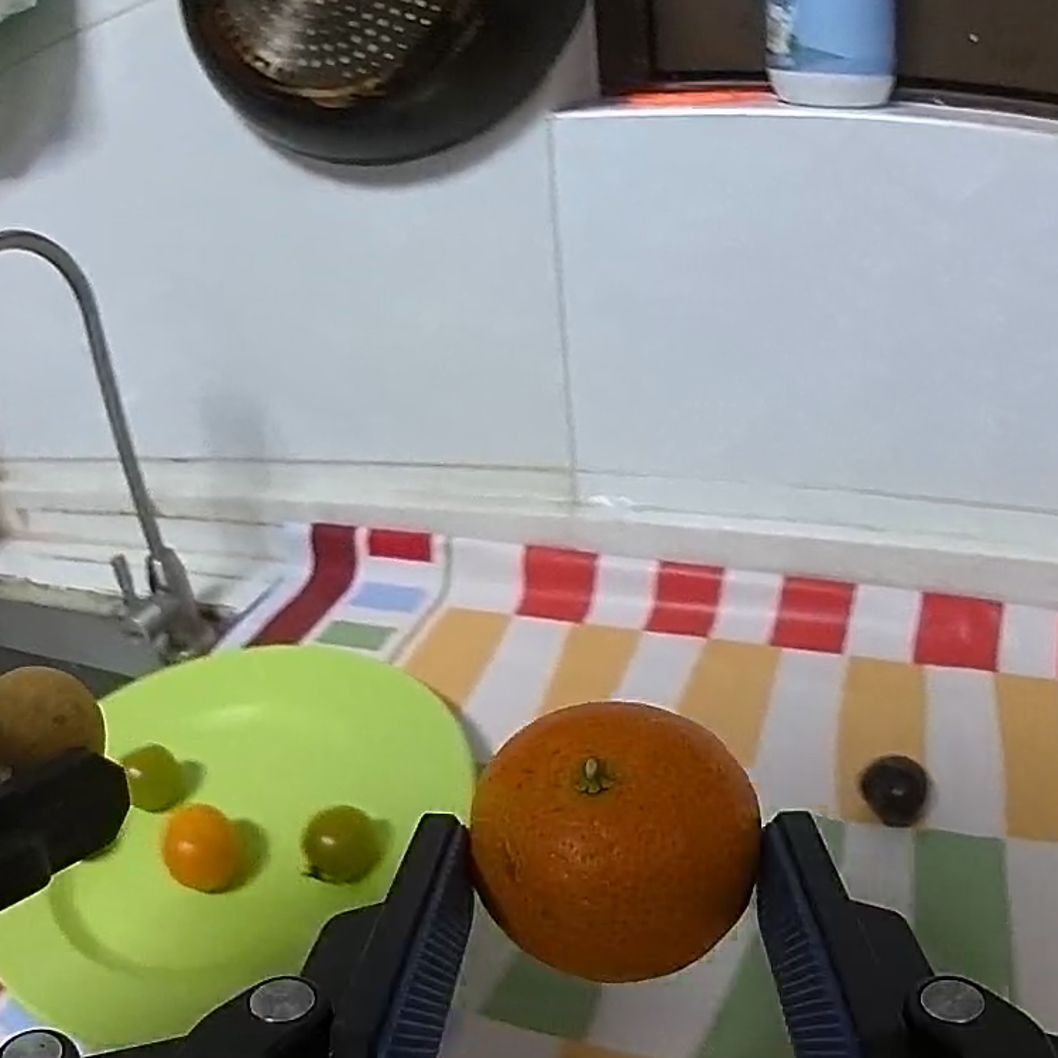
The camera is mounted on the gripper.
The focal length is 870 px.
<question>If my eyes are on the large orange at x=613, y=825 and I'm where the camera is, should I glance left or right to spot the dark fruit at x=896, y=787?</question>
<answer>right</answer>
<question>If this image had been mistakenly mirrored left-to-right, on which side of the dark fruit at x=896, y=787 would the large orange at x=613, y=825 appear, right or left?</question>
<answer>right</answer>
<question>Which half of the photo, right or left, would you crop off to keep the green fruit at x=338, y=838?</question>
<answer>right</answer>
